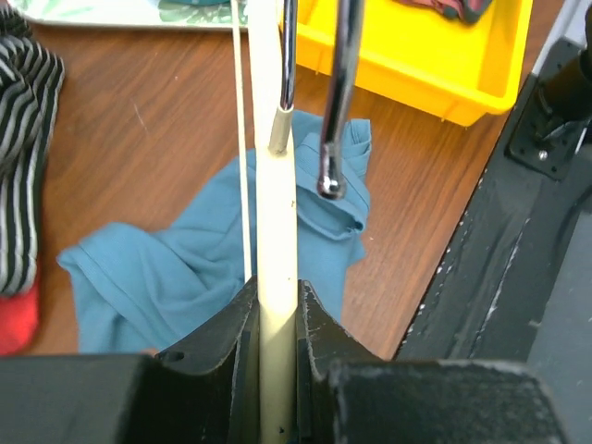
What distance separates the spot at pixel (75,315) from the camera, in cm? Roughly 30.6cm.
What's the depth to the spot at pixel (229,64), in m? Roughly 0.396m.
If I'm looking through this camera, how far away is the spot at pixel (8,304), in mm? Roughly 271mm.
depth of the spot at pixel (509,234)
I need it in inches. Roughly 14.7in.
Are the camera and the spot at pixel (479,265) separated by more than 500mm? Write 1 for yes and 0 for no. 0
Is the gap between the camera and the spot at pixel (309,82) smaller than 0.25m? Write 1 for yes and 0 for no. 0
